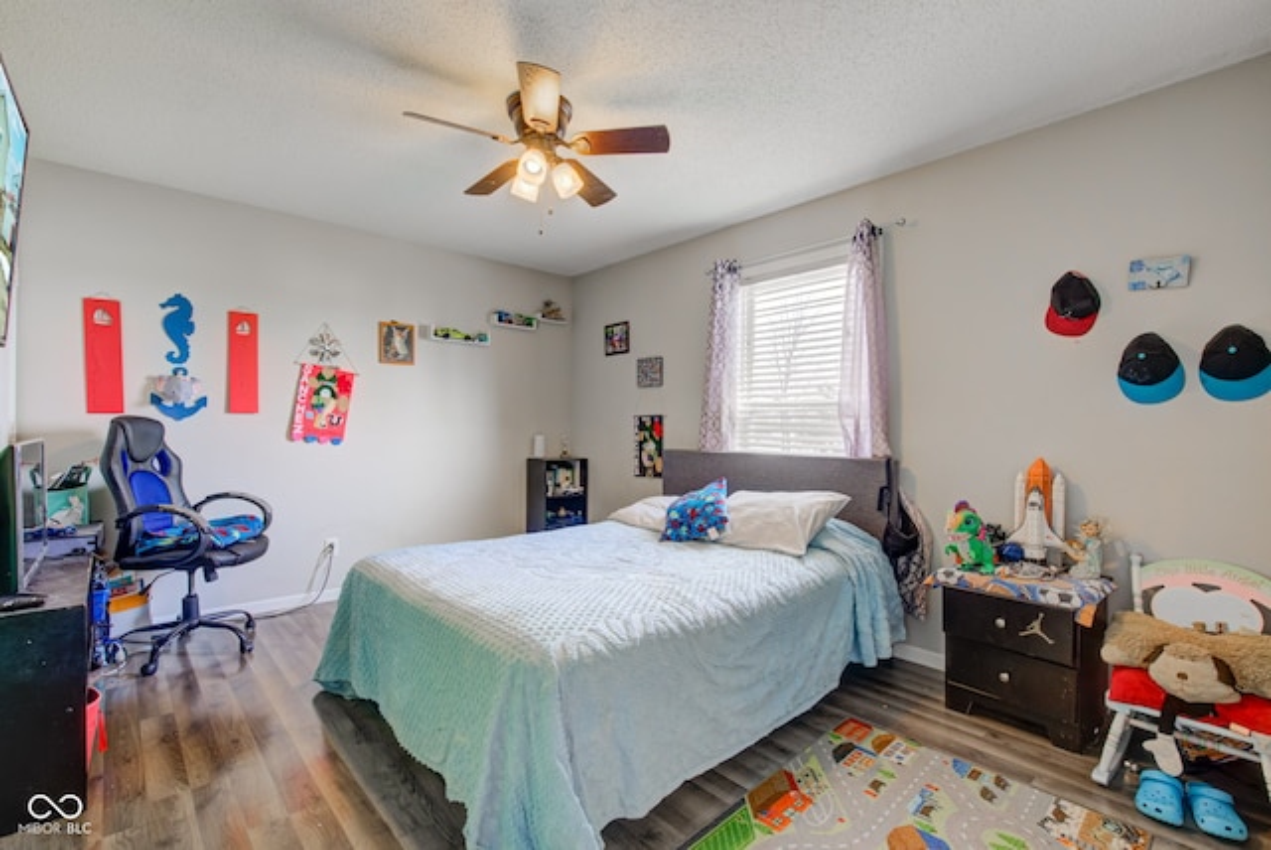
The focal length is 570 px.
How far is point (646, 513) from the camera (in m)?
3.344
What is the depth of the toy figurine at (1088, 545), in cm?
231.4
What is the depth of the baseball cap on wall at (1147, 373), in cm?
223.2
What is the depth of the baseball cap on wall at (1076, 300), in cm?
243.2
